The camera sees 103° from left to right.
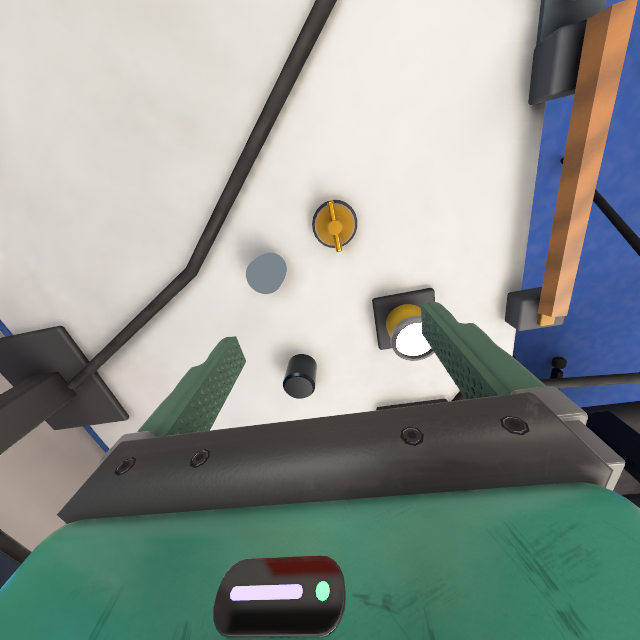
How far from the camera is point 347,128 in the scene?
0.959ft

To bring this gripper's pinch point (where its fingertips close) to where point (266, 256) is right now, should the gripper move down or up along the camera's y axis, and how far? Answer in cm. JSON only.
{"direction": "up", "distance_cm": 9.2}

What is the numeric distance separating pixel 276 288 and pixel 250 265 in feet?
0.141

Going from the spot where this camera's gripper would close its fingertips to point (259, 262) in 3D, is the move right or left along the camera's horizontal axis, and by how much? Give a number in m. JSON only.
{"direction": "left", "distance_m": 0.080}

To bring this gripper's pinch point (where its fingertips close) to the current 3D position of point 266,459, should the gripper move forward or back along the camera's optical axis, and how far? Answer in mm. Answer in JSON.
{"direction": "back", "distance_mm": 96}

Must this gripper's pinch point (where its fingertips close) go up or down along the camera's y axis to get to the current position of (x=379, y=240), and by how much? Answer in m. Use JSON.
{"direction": "up", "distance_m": 0.119}

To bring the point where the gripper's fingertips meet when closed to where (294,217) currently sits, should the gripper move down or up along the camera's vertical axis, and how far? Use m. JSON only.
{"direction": "up", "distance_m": 0.147}

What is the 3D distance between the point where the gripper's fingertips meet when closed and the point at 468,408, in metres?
0.100

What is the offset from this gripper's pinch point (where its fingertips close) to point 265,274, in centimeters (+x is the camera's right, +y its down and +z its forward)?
(-7.1, -6.4, 15.1)

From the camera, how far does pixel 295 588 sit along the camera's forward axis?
0.035m

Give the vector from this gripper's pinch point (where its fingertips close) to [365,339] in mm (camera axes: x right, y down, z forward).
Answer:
(71, 23, 262)

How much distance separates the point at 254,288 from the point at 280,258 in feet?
0.227

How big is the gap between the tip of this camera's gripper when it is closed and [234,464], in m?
0.101

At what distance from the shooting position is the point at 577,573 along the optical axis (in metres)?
0.032

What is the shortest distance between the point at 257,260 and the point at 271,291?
43mm

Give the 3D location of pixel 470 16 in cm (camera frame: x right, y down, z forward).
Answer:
(15.0, -30.2, 24.9)

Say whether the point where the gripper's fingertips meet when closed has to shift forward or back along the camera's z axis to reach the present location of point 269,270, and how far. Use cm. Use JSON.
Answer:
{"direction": "forward", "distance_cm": 15.7}

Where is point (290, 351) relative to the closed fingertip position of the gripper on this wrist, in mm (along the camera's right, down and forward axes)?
(-55, 45, 278)

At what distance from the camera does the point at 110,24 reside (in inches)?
10.33

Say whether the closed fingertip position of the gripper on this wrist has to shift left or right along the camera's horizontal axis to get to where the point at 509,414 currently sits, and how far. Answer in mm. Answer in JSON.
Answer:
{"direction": "right", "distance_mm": 37}
